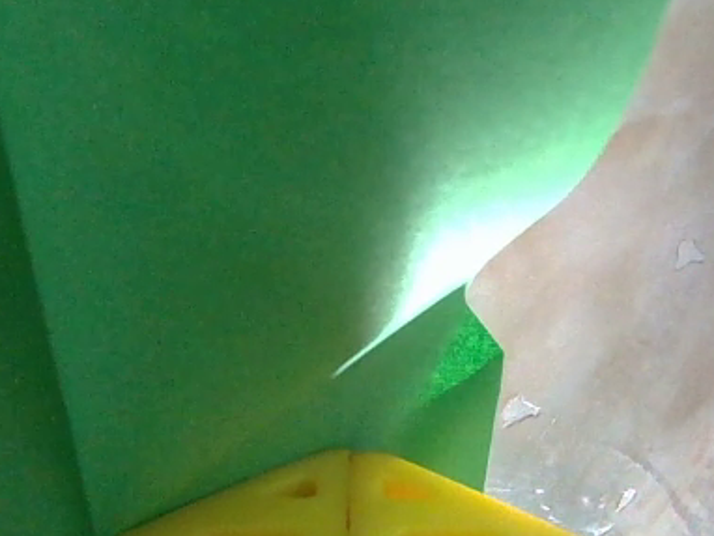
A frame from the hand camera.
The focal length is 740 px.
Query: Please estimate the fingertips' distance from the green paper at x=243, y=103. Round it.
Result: 0.06 meters
